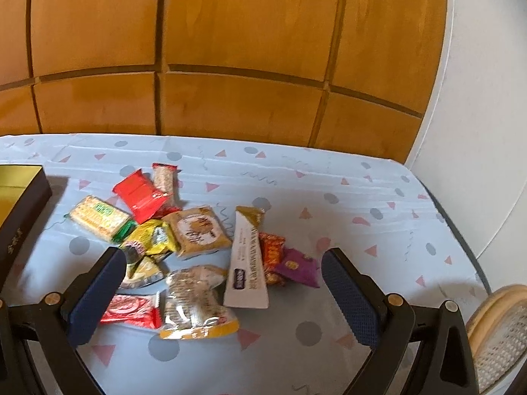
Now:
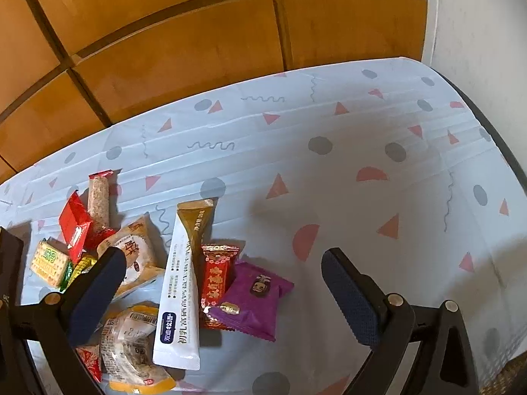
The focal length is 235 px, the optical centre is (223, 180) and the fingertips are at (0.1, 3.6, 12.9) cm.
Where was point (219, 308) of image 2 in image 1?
[284, 264]
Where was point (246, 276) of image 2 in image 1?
[295, 252]
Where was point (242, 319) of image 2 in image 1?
[300, 272]
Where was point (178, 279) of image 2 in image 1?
[245, 249]
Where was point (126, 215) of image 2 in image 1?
[188, 203]
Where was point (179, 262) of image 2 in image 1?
[245, 239]
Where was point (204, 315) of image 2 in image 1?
[266, 273]
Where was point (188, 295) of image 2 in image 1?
[256, 258]
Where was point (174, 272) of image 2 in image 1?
[241, 244]
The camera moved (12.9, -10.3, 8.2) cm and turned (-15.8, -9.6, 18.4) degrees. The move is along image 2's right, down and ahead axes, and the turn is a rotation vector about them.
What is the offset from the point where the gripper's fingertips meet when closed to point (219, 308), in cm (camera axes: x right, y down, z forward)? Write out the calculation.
In image 1: (284, 264)
Lens distortion: large, but it has little effect on this depth
Corrected for the turn = (284, 264) rotated by (15.8, 9.6, -18.4) degrees = (338, 170)
Disparity in y = 170 - 308 = -138 px
Pixels from centre = 170 - 180 = -10 px
Depth = (focal length * move down - pixels from centre * move ahead) / disparity = (235 * (-10.3) - (-10) * 8.2) / (-138) = (-2420.5 - (-82)) / (-138) = -2338.5 / (-138) = 16.9 cm
Right of the camera: about -0.3 cm
Down from the camera: about 10.2 cm
Offset = (right, down, depth) - fingertips = (-0.3, 10.2, 16.9) - (0.1, 3.6, 12.9) = (-0.4, 6.6, 4.0) cm
Between the fingers? no
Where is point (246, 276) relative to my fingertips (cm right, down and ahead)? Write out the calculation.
In image 1: (295, 252)
Lens distortion: small
Corrected for the turn = (295, 252) rotated by (15.8, 9.6, -18.4) degrees = (347, 155)
Disparity in y = 155 - 276 = -121 px
Pixels from centre = 155 - 180 = -25 px
Depth = (focal length * move down - pixels from centre * move ahead) / disparity = (235 * (-10.3) - (-25) * 8.2) / (-121) = (-2420.5 - (-205)) / (-121) = -2215.5 / (-121) = 18.3 cm
Right of the camera: about 1.9 cm
Down from the camera: about 8.0 cm
Offset = (right, down, depth) - fingertips = (1.9, 8.0, 18.3) - (0.1, 3.6, 12.9) = (1.8, 4.4, 5.4) cm
Between the fingers? no
